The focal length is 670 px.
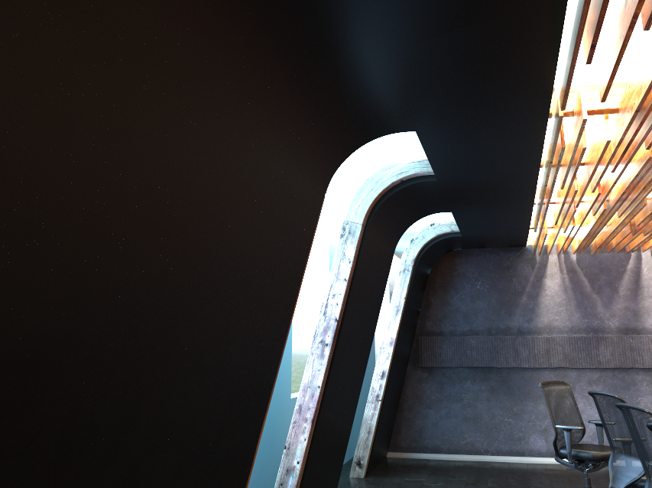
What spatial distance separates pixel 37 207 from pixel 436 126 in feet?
9.72

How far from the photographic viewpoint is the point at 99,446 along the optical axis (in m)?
2.72

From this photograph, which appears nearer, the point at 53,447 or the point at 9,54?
the point at 9,54

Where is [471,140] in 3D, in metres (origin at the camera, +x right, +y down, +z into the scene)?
(1.05, -0.74, 4.74)

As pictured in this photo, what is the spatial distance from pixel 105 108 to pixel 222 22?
68 centimetres

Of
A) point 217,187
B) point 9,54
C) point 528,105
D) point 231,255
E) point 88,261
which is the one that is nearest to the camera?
point 9,54

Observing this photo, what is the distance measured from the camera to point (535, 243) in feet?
30.6

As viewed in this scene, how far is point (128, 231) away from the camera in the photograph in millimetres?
2514

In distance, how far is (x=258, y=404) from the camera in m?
4.37

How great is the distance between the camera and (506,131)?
4.54 meters

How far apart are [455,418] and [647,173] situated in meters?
5.81

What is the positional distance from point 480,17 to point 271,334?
2.33 meters

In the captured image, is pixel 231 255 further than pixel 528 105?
No

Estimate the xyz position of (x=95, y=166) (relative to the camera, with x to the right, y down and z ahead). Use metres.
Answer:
(-0.77, -0.26, 2.23)

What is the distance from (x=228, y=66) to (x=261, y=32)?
205 mm

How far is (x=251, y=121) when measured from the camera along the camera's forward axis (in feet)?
10.7

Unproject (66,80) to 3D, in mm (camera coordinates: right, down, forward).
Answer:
(-783, -493, 1995)

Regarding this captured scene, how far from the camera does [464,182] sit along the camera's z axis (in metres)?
6.04

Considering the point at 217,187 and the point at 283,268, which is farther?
the point at 283,268

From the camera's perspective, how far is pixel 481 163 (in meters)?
5.38

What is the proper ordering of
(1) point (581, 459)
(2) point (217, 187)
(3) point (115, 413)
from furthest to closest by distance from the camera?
1. (1) point (581, 459)
2. (2) point (217, 187)
3. (3) point (115, 413)

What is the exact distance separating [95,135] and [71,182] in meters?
0.17

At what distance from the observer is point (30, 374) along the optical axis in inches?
87.4
